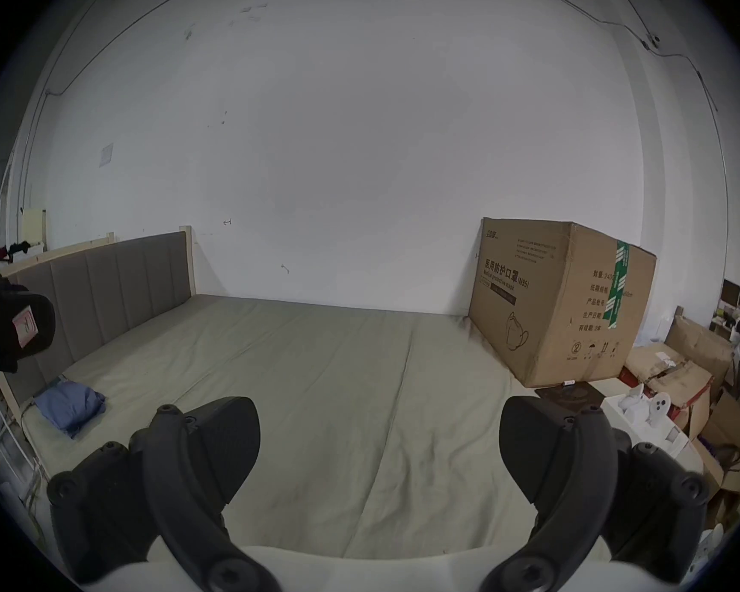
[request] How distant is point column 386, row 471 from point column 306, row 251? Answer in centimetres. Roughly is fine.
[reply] 96 centimetres
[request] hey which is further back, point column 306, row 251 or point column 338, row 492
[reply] point column 306, row 251
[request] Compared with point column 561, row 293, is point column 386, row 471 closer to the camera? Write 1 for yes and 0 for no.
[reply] 1
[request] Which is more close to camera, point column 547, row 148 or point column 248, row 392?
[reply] point column 248, row 392
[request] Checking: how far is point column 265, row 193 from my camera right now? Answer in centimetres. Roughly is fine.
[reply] 102 centimetres
